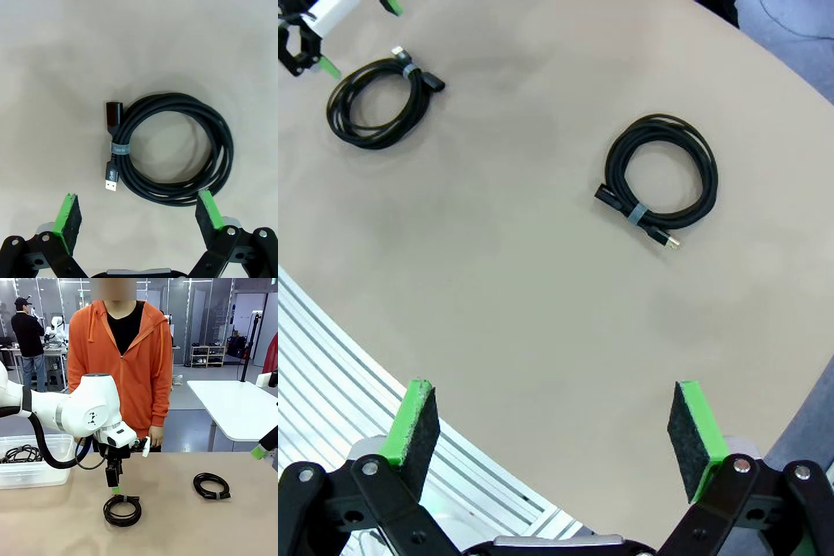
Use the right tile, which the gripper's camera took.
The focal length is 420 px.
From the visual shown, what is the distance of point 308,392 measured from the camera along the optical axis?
0.573m

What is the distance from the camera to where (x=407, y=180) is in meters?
0.443

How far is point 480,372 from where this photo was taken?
0.424 metres

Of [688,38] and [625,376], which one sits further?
[688,38]

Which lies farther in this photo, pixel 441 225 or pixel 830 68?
pixel 830 68

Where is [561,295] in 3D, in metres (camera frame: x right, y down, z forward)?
(0.005, 0.018, 0.427)

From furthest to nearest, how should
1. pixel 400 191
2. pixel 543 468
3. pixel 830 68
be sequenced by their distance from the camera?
pixel 830 68
pixel 400 191
pixel 543 468

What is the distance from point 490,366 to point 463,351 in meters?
0.033

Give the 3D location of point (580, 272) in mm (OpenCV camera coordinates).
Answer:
(25, -5, 429)

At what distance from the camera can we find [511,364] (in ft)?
1.390

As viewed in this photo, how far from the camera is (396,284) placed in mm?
434

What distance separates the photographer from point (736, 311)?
1.380 ft

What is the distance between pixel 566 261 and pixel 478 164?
0.142m

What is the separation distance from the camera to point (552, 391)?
1.379 feet

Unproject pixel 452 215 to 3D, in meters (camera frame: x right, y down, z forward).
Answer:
(-0.110, -0.066, 0.438)

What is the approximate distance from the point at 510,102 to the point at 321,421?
0.548m

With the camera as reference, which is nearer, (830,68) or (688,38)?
(688,38)

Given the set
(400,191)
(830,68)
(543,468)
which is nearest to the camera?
(543,468)

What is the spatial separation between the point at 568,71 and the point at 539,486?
0.463 meters

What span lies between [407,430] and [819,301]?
465 millimetres

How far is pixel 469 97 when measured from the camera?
17.65 inches

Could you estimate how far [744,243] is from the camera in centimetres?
42.6

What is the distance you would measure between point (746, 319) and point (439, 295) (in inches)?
12.90
